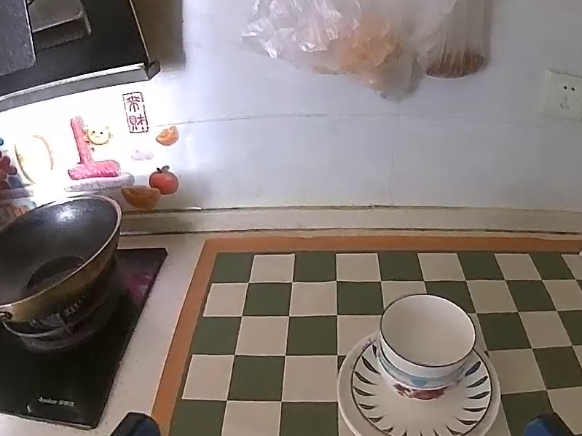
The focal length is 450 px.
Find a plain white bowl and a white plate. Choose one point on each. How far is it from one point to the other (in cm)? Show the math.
Plain white bowl: at (427, 335), depth ≈ 52.8 cm
White plate: at (435, 429), depth ≈ 52.7 cm
Gap in the image plane ≈ 12.0 cm
Depth gap = 52.8 − 52.7 = 0.1 cm
Straight-line distance = √(gap in the image plane² + depth gap²) = √(12.0² + 0.1²) = 12.0 cm
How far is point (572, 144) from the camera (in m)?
0.759
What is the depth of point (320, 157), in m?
0.793
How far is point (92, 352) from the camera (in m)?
0.636
